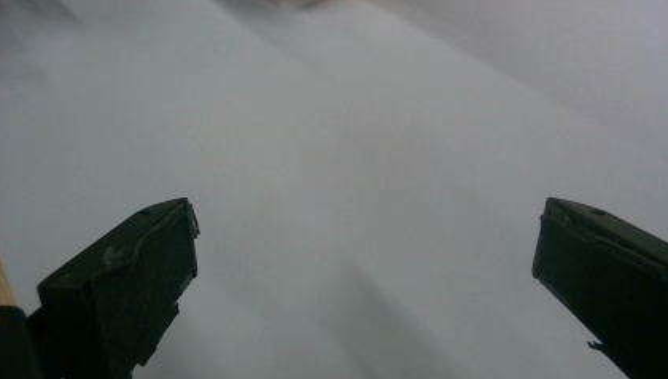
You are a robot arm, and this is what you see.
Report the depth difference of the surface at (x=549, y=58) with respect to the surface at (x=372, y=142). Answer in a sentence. The surface at (x=549, y=58) sits deeper in the scene than the surface at (x=372, y=142), by 2.0 inches.
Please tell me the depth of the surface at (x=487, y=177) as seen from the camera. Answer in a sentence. From the viewpoint of this photo, the surface at (x=487, y=177) is 7.7 inches away.
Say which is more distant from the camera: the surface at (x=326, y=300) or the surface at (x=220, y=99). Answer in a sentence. Of the surface at (x=326, y=300) and the surface at (x=220, y=99), the more remote from the camera is the surface at (x=220, y=99).
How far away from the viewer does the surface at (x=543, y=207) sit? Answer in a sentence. The surface at (x=543, y=207) has a depth from the camera of 7.4 inches.
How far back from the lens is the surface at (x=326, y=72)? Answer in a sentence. The surface at (x=326, y=72) appears at a camera distance of 9.4 inches.
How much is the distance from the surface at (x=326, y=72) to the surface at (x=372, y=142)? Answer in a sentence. The surface at (x=326, y=72) and the surface at (x=372, y=142) sit about 2.6 inches from each other.
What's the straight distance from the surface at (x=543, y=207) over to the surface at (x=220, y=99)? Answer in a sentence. In the real scene, the surface at (x=543, y=207) and the surface at (x=220, y=99) are separated by 7.9 inches, point to point.
